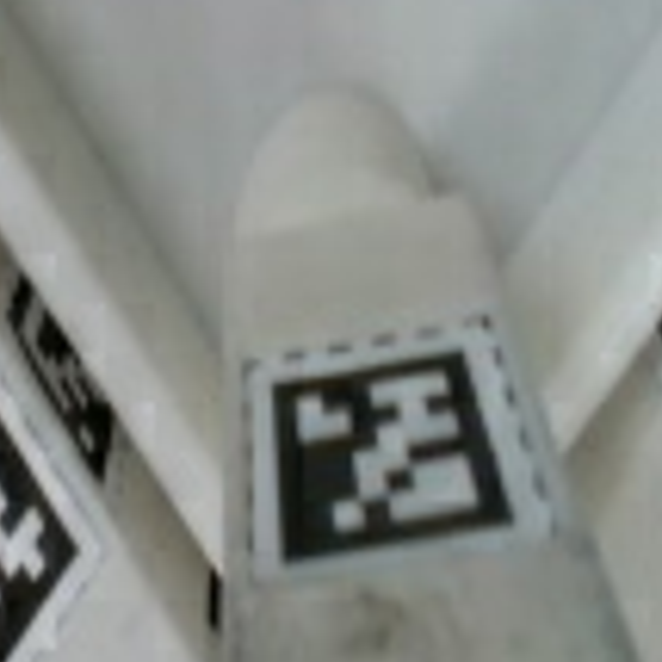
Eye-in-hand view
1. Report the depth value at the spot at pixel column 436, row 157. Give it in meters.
0.157
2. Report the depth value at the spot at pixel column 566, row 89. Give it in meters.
0.157
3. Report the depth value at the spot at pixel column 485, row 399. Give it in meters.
0.097
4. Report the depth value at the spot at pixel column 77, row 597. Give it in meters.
0.138
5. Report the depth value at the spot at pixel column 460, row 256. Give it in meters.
0.115
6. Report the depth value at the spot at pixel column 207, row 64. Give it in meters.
0.151
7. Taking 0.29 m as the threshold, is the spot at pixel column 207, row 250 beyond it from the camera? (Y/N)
N
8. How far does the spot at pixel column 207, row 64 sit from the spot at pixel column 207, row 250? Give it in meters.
0.017
